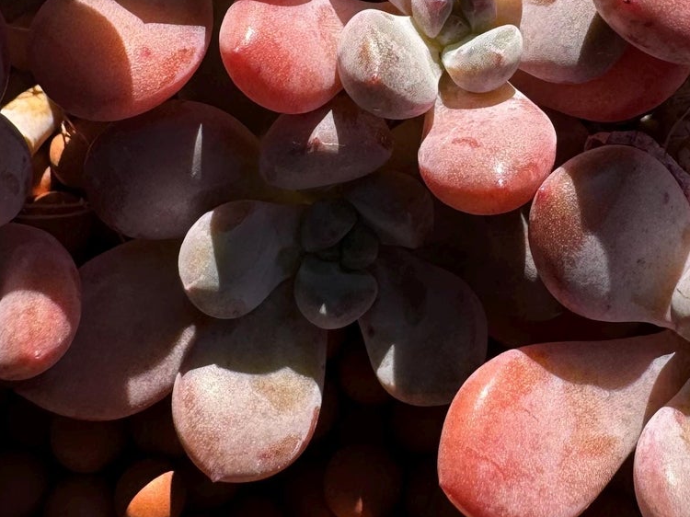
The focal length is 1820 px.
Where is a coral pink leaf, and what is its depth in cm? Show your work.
Pixel: (553, 427)
Endpoints: (452, 499), (683, 342)
Size in the image = sqrt((683 - 452)^2 + (499 - 342)^2) = 279 px
True size: about 2.8 cm
Distance = focal length * true size / size in the image = 1820 * 2.8 / 279 = 18.3 cm
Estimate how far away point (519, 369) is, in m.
0.185
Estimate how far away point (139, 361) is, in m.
0.191
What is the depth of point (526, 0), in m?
0.186
